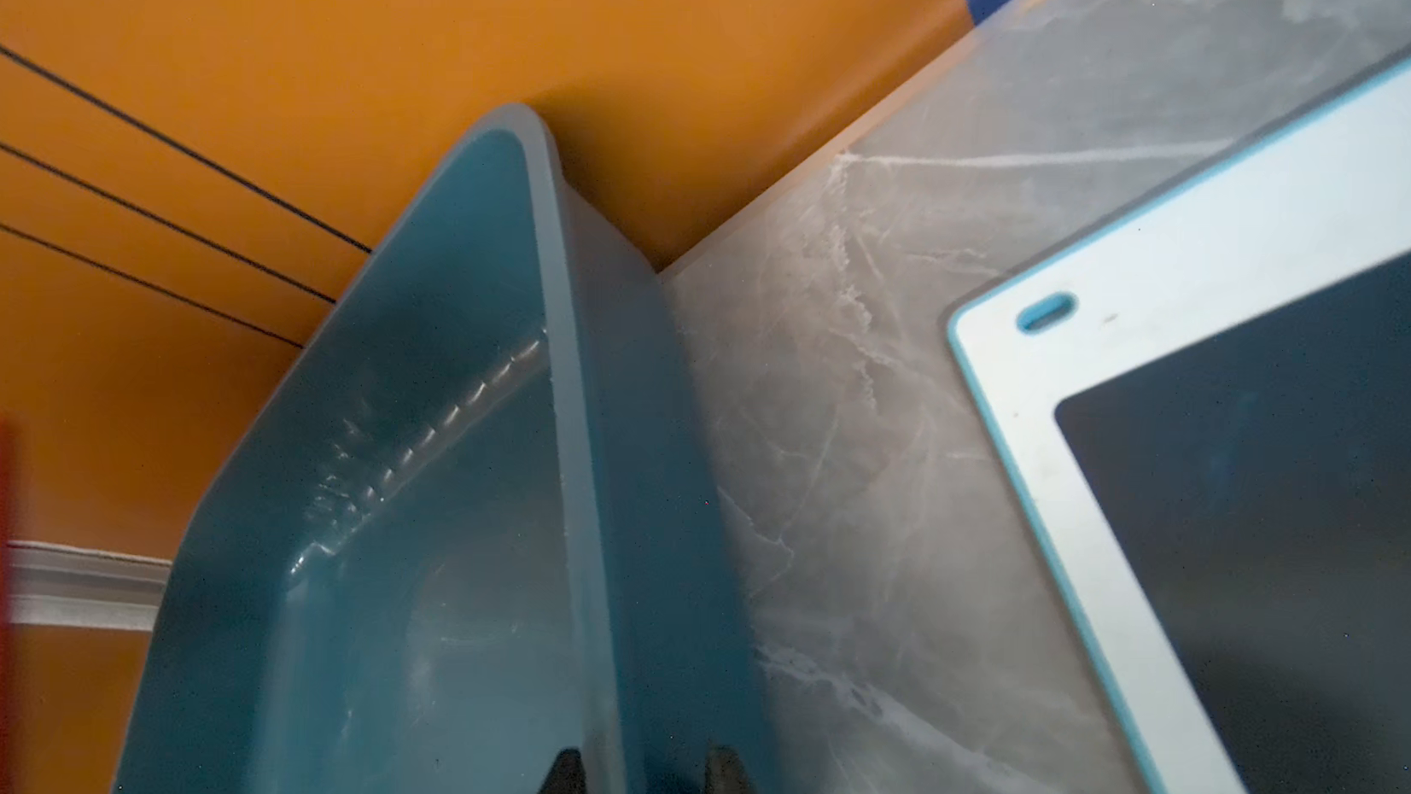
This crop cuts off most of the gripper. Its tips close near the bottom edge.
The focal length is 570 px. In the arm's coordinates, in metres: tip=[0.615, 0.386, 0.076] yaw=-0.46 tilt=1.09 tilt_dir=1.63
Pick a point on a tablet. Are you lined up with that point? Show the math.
Tablet: pixel (1224, 374)
Where the gripper would land, going straight down: (816, 767)
Gap right in the image ≈ 0.087 m
Gap up in the image ≈ 0.062 m
Image right, in the arm's axes = (cos(yaw), sin(yaw)) = (cos(-0.46), sin(-0.46)) = (0.896, -0.444)
Image up, in the arm's axes = (-sin(yaw), cos(yaw)) = (0.444, 0.896)
Move = gap right × image right + gap up × image up = 0.087 × (0.896, -0.444) + 0.062 × (0.444, 0.896) = (0.105, 0.017) m
Target = tip + move = (0.615, 0.386) + (0.105, 0.017) = (0.720, 0.403) m
Length of the move = √(0.105² + 0.017²) = 0.106 m
Lined up (within 0.02 m)? 0.106 ≥ 0.02, so no
